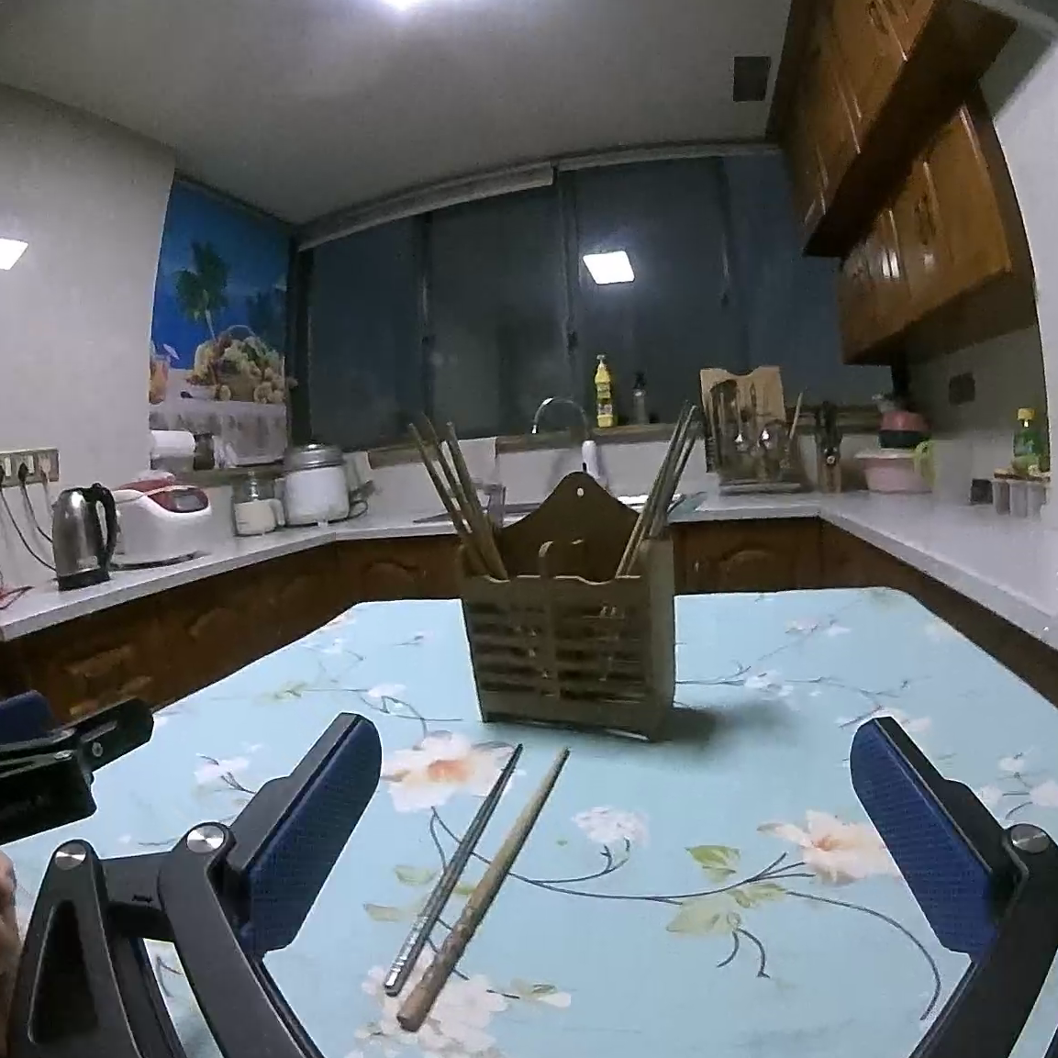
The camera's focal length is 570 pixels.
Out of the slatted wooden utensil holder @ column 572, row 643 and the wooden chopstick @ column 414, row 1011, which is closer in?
the wooden chopstick

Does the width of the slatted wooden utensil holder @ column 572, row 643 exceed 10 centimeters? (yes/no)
yes

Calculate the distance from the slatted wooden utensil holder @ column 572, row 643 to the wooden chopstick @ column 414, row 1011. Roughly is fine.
0.26 meters

